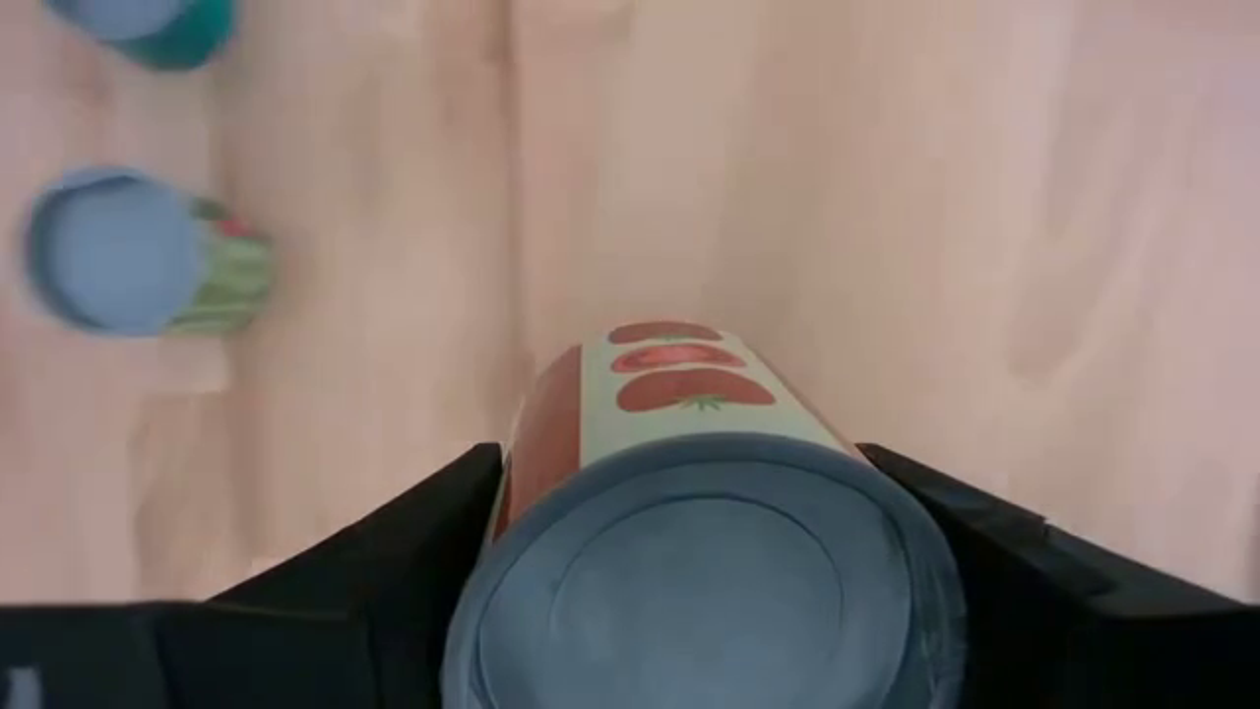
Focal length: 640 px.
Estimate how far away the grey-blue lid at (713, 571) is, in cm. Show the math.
Physical span ≈ 5.8 cm
Edges: (475, 571), (955, 571)
Span in pixels = 955 - 475 = 480 px
Depth = focal length * physical span / span in pixels = 640 * 5.8 / 480 = 7.7 cm
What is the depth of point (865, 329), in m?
0.164
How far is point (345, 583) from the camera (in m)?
0.061
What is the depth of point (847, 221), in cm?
16.3
